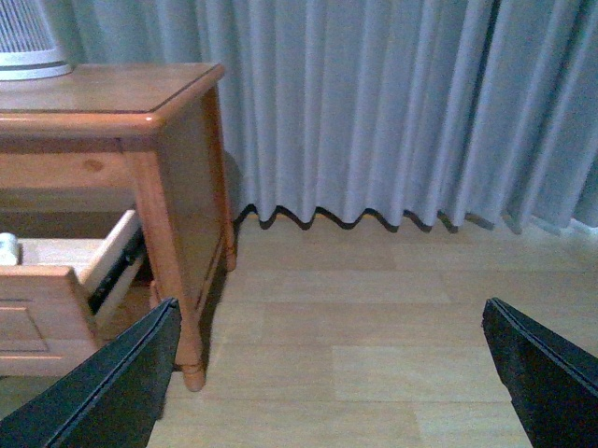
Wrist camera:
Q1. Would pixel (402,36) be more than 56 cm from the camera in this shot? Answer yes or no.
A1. yes

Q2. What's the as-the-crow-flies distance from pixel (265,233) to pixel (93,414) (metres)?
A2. 1.095

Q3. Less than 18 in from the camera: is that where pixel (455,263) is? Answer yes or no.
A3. no

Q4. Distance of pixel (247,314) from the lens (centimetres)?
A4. 85.1

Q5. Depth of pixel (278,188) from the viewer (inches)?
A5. 42.0

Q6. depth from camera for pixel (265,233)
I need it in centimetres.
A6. 115.8

